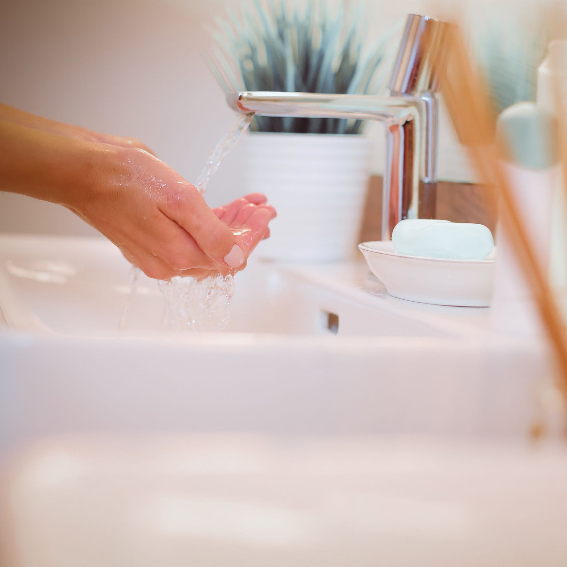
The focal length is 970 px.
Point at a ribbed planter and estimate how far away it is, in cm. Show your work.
Position in the image: (311, 192)
Endpoints: (297, 134), (325, 260)
Span in the image = sqrt((325 - 297)^2 + (260 - 134)^2) = 129 px
Physical span ≈ 12.7 cm
Distance from the camera = focal length * physical span / span in the image = 970 * 12.7 / 129 = 95.5 cm
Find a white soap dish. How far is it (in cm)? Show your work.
Position in the image: (431, 276)
Endpoints: (366, 261), (491, 289)
Span in the image = sqrt((491 - 366)^2 + (289 - 261)^2) = 128 px
Physical span ≈ 9.1 cm
Distance from the camera = focal length * physical span / span in the image = 970 * 9.1 / 128 = 69.0 cm
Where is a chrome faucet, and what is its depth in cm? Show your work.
Position in the image: (390, 111)
Endpoints: (232, 92), (436, 152)
Span in the image = sqrt((436 - 232)^2 + (152 - 92)^2) = 213 px
Physical span ≈ 17.4 cm
Distance from the camera = focal length * physical span / span in the image = 970 * 17.4 / 213 = 79.2 cm
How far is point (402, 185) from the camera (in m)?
0.81
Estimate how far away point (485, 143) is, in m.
0.35
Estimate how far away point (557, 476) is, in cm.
42.8
